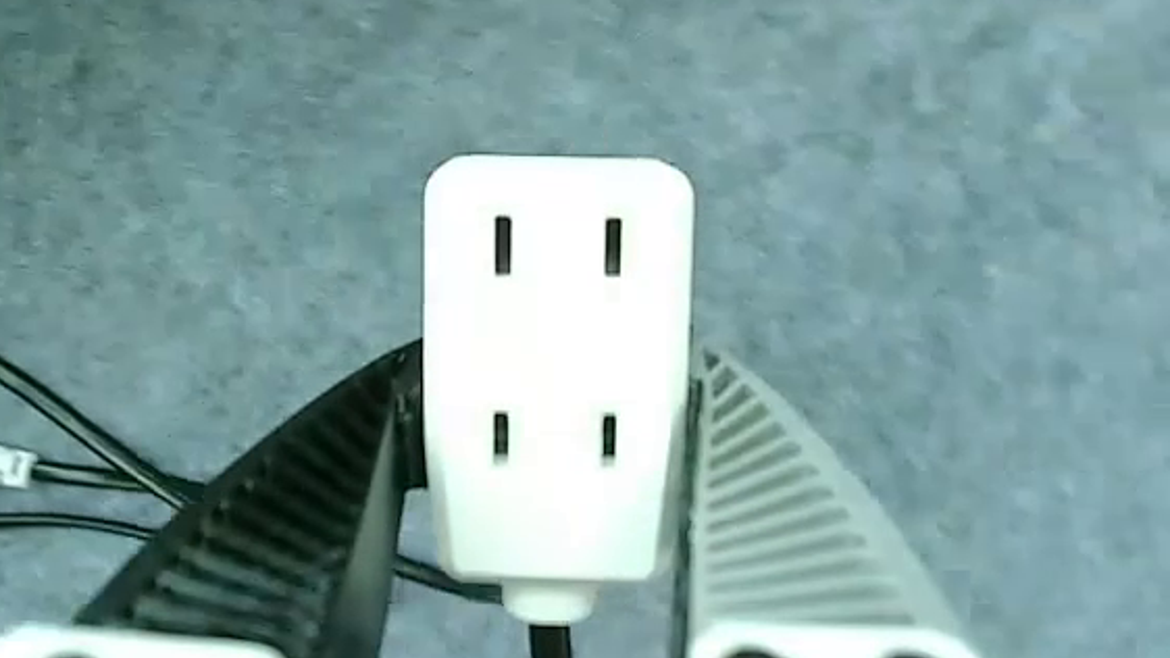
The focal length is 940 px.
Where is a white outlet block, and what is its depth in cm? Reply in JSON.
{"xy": [558, 361], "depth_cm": 11.6}
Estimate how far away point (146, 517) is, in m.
0.251
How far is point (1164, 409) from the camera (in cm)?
21.4
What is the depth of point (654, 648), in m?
0.247
